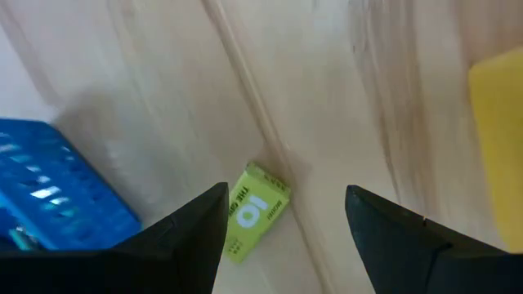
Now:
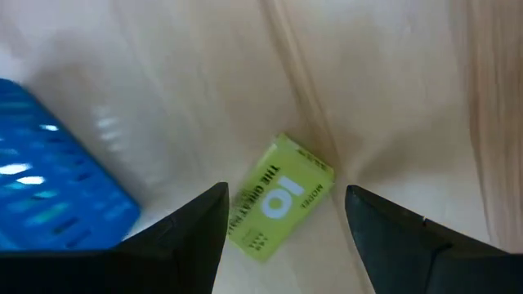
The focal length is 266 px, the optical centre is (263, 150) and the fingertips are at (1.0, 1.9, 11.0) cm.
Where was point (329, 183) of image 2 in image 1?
[287, 200]
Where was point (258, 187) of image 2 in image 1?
[234, 203]
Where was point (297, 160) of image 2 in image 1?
[263, 182]
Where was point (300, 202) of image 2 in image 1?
[265, 214]
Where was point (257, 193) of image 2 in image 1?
[234, 208]
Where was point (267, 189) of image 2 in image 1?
[241, 205]
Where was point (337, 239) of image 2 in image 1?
[298, 245]
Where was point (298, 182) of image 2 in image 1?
[264, 199]
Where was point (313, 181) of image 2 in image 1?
[275, 199]
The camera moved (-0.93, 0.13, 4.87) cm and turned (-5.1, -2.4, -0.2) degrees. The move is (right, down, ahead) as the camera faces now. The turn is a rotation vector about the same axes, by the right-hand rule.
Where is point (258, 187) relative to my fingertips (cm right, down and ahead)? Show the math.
In image 1: (234, 203)
Lens distortion: small
Corrected for the turn = (234, 203) rotated by (5.1, 2.4, 0.2) degrees = (245, 179)
Shift in x = 245 − 258 = -13 px
Pixels from centre = 245 − 263 = -18 px
Depth = (focal length × move right − pixels from centre × move ahead) / shift = (266 × (-0.93) − (-18) × 4.87) / (-13) = (-247.38 − (-87.66)) / (-13) = -159.72 / (-13) = 12.3 cm
Right of the camera = (x − centre x) × depth / focal length = (258 − 263) × 12.3 / 266 = -0.2 cm
Down from the camera = (y − centre y) × depth / focal length = (187 − 150) × 12.3 / 266 = 1.7 cm
Offset = (right, down, depth) − fingertips = (-0.2, 1.7, 12.3) − (1.0, 1.9, 11.0) = (-1.2, -0.2, 1.3) cm
Between the fingers? maybe
